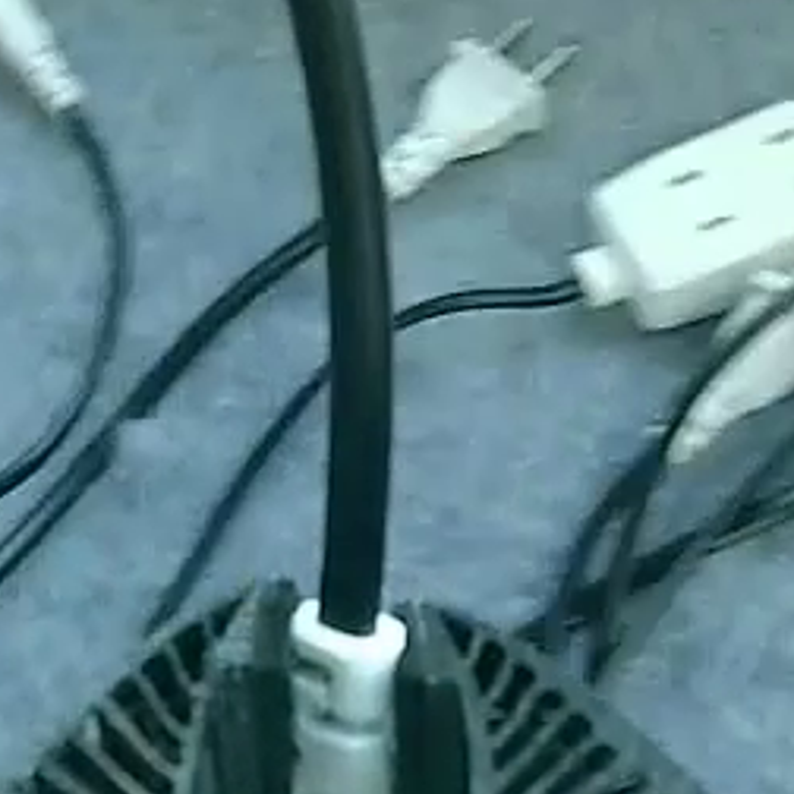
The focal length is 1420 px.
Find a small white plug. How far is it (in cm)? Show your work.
Pixel: (480, 102)
Endpoints: (448, 53), (498, 151)
Span in the image = sqrt((498 - 448)^2 + (151 - 53)^2) = 110 px
Real span: about 2.4 cm
Depth = focal length * real span / span in the image = 1420 * 2.4 / 110 = 31.0 cm
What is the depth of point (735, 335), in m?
0.257
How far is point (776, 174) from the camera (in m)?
0.273
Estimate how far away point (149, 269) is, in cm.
30.4
